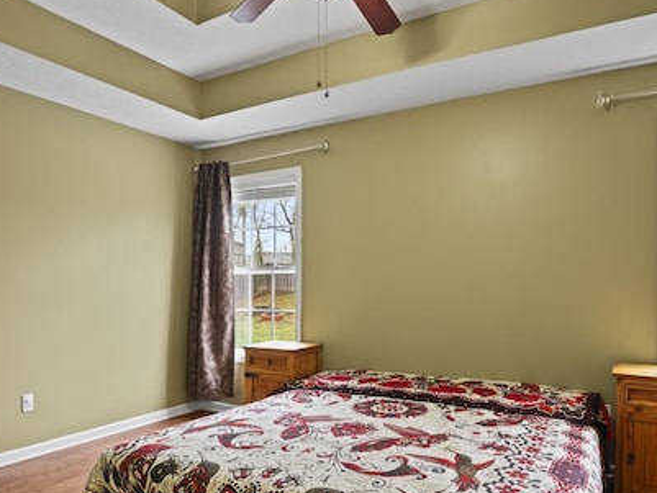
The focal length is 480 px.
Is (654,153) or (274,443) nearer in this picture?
(274,443)

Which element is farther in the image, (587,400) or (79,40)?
(79,40)

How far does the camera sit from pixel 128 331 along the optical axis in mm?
3957

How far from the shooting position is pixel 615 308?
281cm

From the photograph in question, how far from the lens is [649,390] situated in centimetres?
237

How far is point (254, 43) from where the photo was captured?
331 centimetres

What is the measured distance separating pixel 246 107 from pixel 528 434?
2833mm

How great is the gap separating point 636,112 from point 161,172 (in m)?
3.58

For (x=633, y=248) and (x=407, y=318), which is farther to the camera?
(x=407, y=318)

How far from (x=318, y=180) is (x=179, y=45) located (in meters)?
1.38

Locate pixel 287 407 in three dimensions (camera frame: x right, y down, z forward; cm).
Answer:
(-22, 87, 255)

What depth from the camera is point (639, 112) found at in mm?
2828

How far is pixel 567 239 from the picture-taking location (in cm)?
299

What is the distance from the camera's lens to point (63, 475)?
2.94 m

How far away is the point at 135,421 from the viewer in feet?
12.9

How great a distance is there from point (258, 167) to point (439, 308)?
205 centimetres

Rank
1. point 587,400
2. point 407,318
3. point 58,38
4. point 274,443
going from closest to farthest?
1. point 274,443
2. point 587,400
3. point 58,38
4. point 407,318

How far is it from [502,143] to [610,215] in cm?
82

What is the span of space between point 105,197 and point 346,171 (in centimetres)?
189

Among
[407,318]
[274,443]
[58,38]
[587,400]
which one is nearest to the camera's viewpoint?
[274,443]

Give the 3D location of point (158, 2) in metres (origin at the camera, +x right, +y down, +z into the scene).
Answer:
(-0.95, -1.36, 2.82)

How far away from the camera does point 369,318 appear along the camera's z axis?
366 cm

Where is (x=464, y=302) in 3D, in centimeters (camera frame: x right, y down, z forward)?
(94, 39, 328)
